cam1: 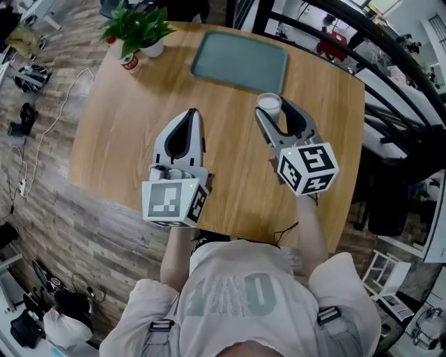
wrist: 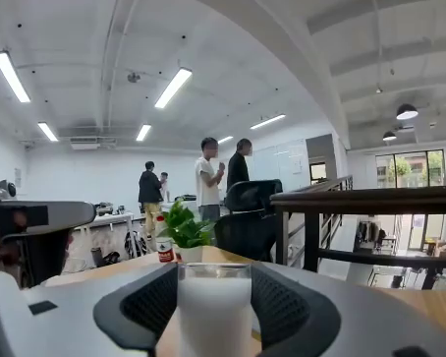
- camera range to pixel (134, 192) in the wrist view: 5.16 meters
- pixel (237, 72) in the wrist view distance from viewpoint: 3.25 meters
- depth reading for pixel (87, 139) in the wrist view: 3.90 meters
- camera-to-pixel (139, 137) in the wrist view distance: 4.20 meters
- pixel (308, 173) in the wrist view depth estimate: 4.77 meters
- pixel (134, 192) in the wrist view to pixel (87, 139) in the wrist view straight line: 2.61 meters
